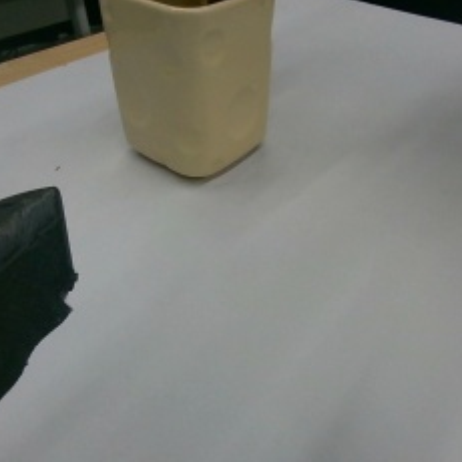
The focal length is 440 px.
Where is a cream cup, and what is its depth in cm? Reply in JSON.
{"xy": [191, 71], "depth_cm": 23.5}
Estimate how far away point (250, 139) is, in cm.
30.2
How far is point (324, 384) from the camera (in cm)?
18.6
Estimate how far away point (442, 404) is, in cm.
18.0
